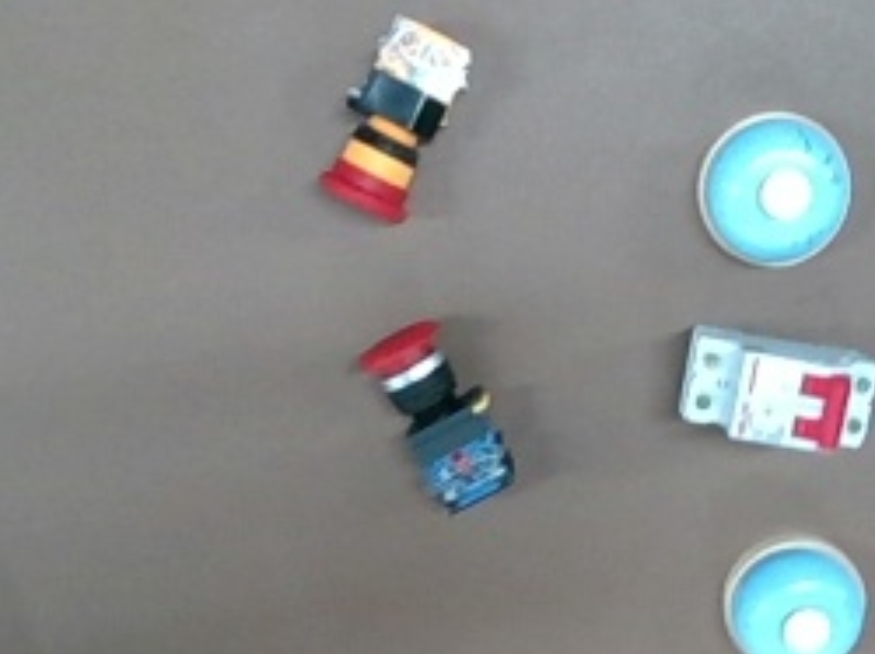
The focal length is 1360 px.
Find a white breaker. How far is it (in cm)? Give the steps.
Pixel: (803, 396)
Opposite edges: (770, 442), (787, 342)
Size in the image = √((787 − 770)² + (442 − 342)²) = 101 px
Physical size ≈ 4.1 cm
Distance from the camera = focal length × physical size ÷ size in the image = 1360 × 4.1 ÷ 101 = 55.2 cm
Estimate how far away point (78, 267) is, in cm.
57.9
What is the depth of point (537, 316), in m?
0.593
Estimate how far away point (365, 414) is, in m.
0.601
